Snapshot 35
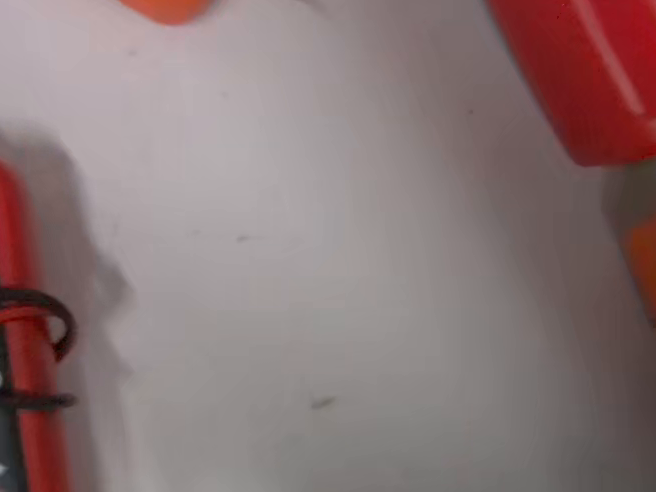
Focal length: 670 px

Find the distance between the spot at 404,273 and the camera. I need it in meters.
0.220 metres.
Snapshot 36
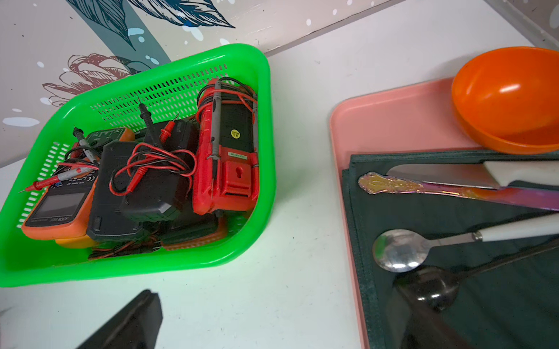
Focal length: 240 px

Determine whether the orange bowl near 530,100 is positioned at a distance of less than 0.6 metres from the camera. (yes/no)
Yes.
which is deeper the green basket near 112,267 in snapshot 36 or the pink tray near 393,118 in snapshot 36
The pink tray.
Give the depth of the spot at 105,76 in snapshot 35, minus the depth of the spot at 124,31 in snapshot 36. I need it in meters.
-0.218 metres.
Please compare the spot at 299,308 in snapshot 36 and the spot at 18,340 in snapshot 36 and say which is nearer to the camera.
The spot at 299,308 in snapshot 36.
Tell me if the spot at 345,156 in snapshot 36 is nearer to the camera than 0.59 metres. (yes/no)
Yes.
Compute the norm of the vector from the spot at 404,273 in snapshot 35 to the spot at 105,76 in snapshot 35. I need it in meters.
0.108 metres.
